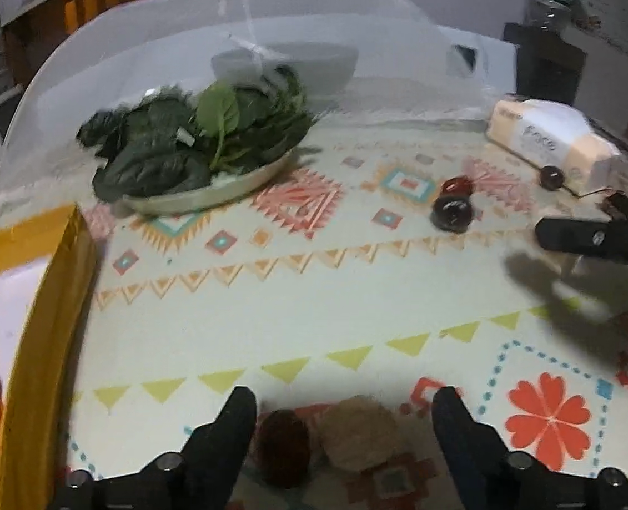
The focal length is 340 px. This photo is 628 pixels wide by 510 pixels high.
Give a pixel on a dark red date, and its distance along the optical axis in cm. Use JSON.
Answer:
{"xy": [285, 446], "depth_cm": 11.2}

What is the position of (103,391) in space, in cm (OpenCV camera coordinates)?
(-11.2, 6.5, 14.2)

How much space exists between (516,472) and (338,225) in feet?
0.626

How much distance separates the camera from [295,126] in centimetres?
25.5

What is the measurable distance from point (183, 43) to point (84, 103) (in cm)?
17.0

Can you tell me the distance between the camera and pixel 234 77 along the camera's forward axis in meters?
0.345

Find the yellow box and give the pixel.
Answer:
[43,327]

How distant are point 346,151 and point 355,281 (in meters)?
0.175

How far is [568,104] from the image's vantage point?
3.898ft

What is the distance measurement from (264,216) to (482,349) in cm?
16.9

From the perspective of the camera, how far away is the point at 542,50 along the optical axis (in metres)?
1.029

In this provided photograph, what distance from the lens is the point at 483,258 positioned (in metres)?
0.208

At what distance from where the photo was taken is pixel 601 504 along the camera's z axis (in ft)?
0.131

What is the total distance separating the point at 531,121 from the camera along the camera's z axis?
11.87 inches

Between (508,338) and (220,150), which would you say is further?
(220,150)

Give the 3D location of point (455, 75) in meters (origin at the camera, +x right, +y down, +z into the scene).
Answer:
(0.170, -0.236, 0.365)

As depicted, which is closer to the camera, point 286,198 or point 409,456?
point 409,456

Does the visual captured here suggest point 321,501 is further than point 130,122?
No

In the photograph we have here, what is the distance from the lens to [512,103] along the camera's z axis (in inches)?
12.89
